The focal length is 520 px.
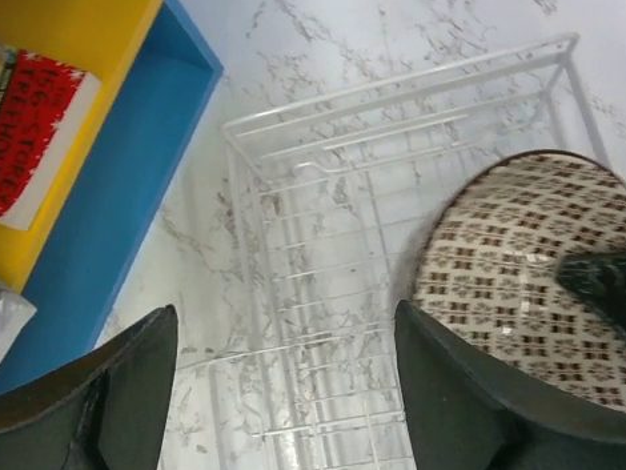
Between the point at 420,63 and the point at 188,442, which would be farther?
the point at 420,63

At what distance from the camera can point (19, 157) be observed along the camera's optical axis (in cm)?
38.0

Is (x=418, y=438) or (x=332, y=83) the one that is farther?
(x=332, y=83)

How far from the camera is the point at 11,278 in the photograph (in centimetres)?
38.3

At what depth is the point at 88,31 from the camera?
0.420 m

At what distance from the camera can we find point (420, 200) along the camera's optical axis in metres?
0.485

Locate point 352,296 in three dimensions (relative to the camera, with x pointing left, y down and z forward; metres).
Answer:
(-0.035, 0.056, 0.476)

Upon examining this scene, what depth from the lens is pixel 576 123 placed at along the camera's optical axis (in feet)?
1.557

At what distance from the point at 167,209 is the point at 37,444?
483 mm

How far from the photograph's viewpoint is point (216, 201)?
0.523 meters

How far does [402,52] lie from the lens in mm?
521

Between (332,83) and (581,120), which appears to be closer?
(581,120)

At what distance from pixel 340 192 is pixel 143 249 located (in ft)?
0.683

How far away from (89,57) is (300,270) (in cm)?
25.4

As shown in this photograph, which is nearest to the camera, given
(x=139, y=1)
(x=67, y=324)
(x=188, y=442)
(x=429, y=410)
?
(x=429, y=410)

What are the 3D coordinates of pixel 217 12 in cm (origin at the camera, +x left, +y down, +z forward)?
(10.5, -24.3, 57.3)

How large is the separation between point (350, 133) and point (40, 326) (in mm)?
368

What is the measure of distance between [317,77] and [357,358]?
0.917 feet

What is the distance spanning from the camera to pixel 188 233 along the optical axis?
20.50 inches

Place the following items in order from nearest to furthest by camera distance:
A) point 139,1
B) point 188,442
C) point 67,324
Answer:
point 139,1, point 188,442, point 67,324

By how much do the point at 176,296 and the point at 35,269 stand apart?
160 millimetres

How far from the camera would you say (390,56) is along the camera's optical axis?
20.58 inches

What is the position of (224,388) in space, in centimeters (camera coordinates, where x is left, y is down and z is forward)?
(8.3, 14.3, 47.9)
